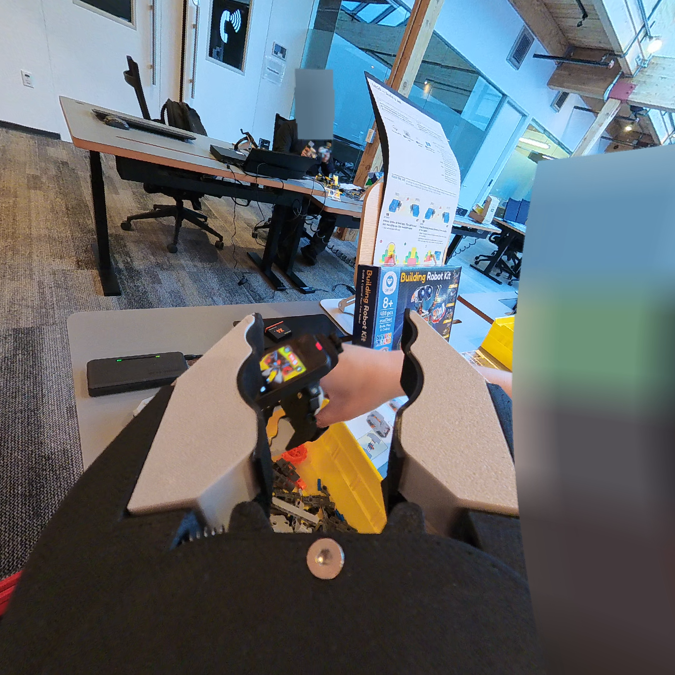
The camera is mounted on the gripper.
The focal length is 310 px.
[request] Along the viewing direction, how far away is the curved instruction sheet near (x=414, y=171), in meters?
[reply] roughly 0.67 m
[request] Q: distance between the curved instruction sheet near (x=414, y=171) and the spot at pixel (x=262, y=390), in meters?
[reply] roughly 0.62 m
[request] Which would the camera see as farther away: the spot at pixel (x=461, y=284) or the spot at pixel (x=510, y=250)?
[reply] the spot at pixel (x=510, y=250)
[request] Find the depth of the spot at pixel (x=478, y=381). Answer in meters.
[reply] roughly 0.09 m
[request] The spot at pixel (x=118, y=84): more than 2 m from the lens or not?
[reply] yes
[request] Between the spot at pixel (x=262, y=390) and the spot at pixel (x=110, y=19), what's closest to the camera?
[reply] the spot at pixel (x=262, y=390)
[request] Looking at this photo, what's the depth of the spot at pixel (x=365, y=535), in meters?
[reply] roughly 0.05 m
